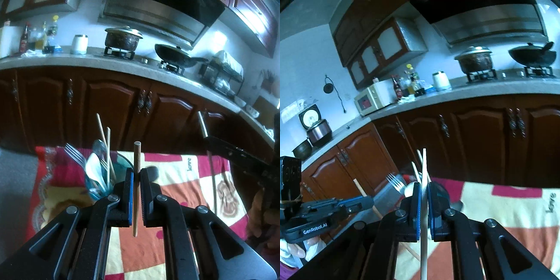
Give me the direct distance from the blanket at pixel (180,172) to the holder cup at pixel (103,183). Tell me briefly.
About 30.9 centimetres apart.
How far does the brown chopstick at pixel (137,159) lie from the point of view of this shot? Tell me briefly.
Around 12.2 centimetres.
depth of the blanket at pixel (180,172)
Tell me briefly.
Somewhere near 47.7 centimetres.
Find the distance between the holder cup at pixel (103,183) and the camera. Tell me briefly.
28.2 centimetres, roughly.
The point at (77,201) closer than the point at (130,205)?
no
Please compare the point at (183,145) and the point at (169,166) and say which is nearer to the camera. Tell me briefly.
That's the point at (169,166).
